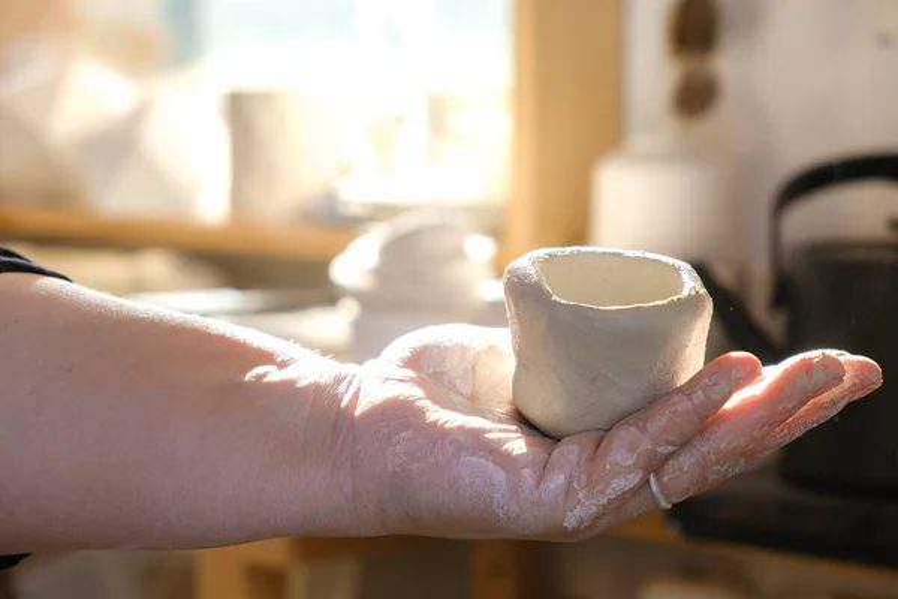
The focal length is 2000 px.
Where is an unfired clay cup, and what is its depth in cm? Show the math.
Position in the image: (600, 334)
Endpoints: (515, 366), (707, 294)
Apparent size = √((707 - 515)² + (366 - 294)²) = 205 px
Actual size ≈ 6.4 cm
Depth = focal length · actual size / apparent size = 2000 · 6.4 / 205 = 62.4 cm
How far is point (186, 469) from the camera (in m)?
0.640
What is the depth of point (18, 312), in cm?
66.0
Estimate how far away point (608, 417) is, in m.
0.627
